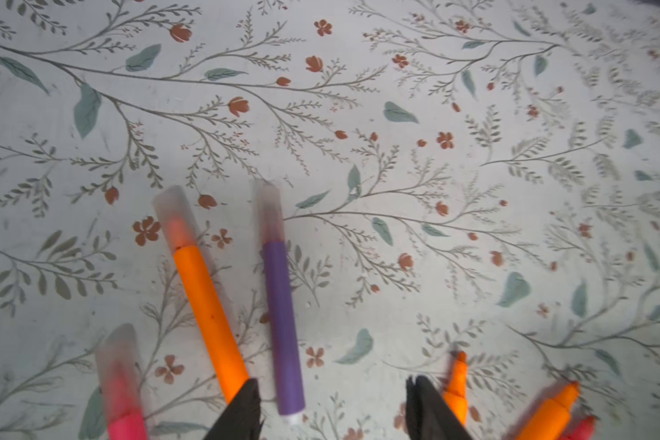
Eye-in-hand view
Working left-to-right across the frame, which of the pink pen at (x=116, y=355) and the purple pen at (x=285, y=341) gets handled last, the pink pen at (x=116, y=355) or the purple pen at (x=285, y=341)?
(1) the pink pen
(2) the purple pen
(2) the purple pen
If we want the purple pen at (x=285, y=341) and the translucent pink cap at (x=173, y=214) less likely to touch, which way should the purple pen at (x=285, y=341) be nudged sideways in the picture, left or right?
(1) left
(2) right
(2) right
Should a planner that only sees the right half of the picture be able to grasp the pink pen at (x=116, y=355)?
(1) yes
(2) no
(2) no
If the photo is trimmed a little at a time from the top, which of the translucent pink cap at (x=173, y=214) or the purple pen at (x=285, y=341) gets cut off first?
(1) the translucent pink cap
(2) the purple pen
(1) the translucent pink cap
